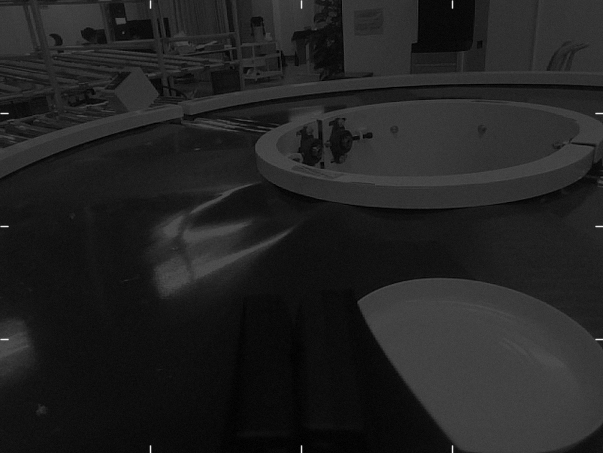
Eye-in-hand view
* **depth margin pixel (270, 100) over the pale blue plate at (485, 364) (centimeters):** 120.4
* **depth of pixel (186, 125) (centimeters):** 126.8
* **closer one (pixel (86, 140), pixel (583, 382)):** pixel (583, 382)
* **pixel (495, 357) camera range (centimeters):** 34.1
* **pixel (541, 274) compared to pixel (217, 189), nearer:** pixel (541, 274)
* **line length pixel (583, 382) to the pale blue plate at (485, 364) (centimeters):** 6.0
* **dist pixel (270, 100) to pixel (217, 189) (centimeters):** 85.2
